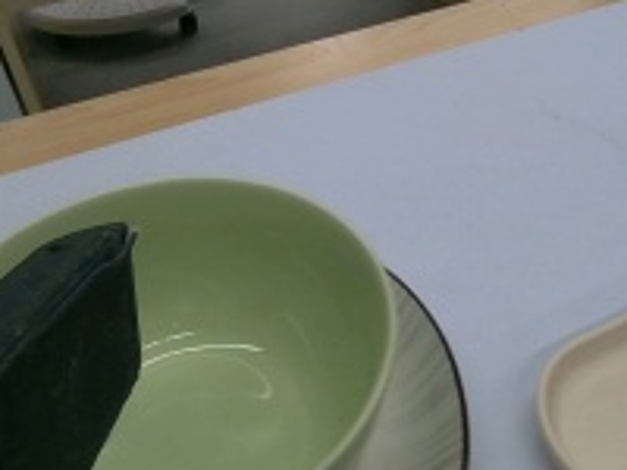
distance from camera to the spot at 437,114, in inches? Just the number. 14.5
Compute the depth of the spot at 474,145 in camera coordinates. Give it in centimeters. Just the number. 34.3
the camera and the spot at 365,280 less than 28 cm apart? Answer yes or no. Yes
